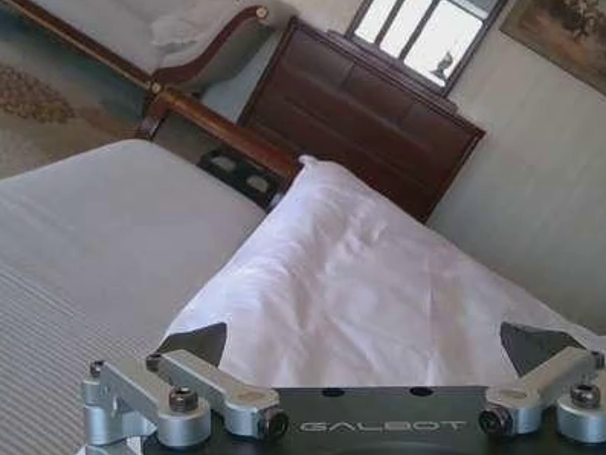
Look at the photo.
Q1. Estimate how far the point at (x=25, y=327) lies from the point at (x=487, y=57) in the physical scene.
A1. 123.9 inches

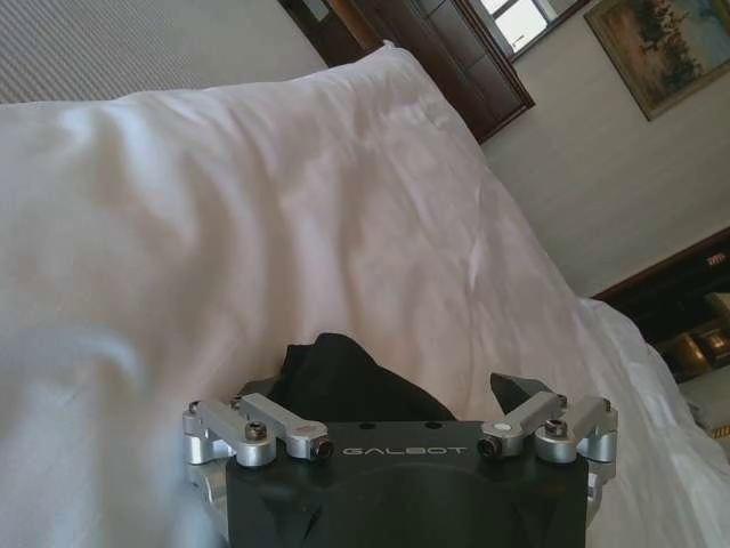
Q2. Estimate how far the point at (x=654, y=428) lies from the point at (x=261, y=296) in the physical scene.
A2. 44.9 inches

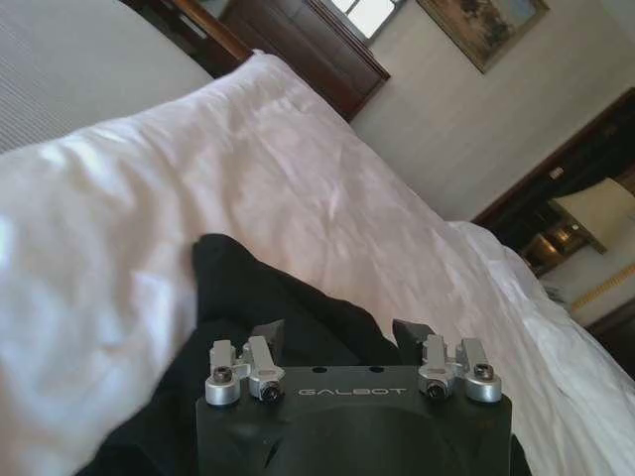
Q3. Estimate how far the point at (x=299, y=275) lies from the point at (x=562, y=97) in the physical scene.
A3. 144.9 inches

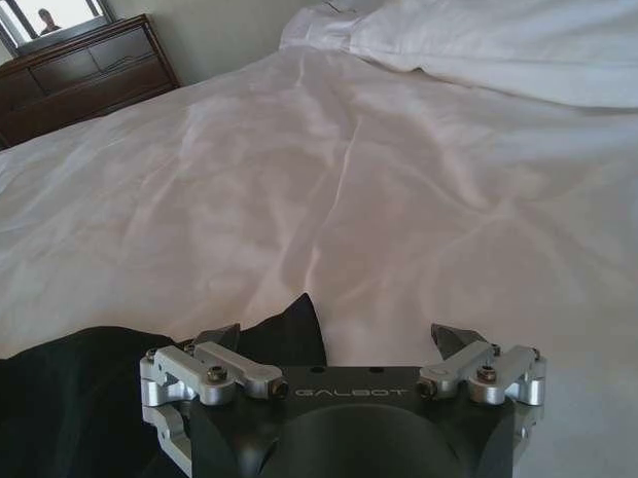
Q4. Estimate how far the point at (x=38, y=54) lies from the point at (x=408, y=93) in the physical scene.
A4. 106.0 inches

